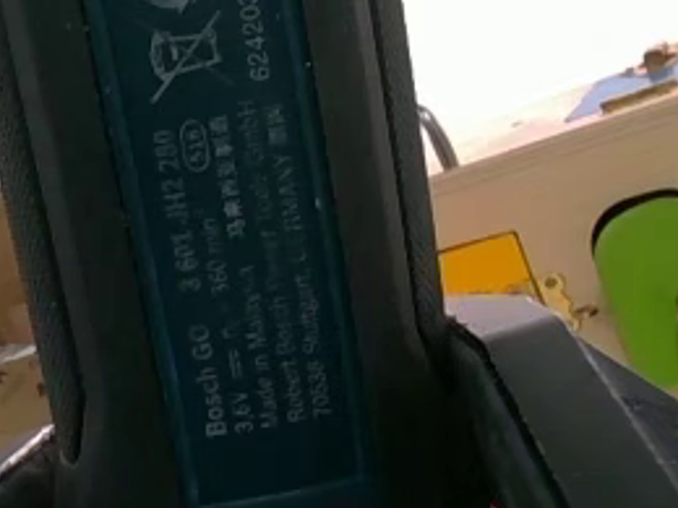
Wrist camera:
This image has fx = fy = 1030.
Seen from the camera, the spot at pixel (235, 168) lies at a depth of 70 millimetres.
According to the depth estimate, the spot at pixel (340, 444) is 74 millimetres from the camera.
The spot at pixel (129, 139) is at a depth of 68 millimetres.
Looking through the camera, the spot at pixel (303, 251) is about 71 millimetres away.
